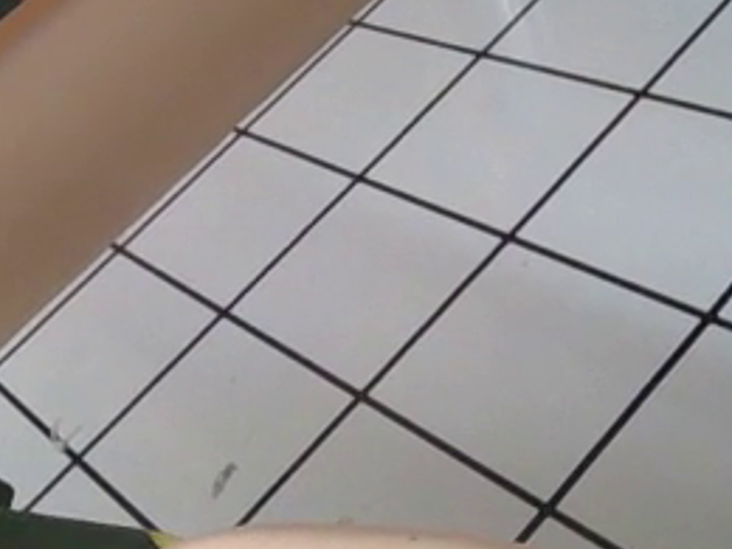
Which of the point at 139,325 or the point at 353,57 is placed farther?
the point at 353,57

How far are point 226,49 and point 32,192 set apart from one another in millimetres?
160

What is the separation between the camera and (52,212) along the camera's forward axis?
26.21 inches

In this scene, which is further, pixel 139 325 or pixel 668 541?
pixel 139 325

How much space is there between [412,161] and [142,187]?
17.3 centimetres

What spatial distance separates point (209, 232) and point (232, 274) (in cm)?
4.1

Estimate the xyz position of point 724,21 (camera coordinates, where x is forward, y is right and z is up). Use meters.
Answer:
(0.559, 0.170, 0.122)

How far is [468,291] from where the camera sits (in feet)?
1.638

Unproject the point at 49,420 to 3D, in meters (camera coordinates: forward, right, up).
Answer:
(0.536, -0.157, -0.073)

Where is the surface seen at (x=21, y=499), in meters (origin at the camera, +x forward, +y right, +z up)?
(0.507, -0.162, -0.106)

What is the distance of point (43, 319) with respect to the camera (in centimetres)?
59.3

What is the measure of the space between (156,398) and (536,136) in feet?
0.728

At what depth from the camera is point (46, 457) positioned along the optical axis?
0.520 m

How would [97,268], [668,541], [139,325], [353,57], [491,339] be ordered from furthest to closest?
1. [353,57]
2. [97,268]
3. [139,325]
4. [491,339]
5. [668,541]

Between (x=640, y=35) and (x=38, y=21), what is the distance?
1.078ft

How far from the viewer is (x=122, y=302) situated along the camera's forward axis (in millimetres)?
578

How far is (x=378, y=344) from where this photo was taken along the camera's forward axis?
0.495 m

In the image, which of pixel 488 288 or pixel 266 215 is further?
pixel 266 215

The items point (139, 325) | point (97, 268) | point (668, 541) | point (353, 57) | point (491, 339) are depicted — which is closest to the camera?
point (668, 541)

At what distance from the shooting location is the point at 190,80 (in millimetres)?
706

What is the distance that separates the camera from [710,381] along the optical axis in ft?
1.399

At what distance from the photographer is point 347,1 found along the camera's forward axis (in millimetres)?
704

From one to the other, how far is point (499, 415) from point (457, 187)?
139 millimetres
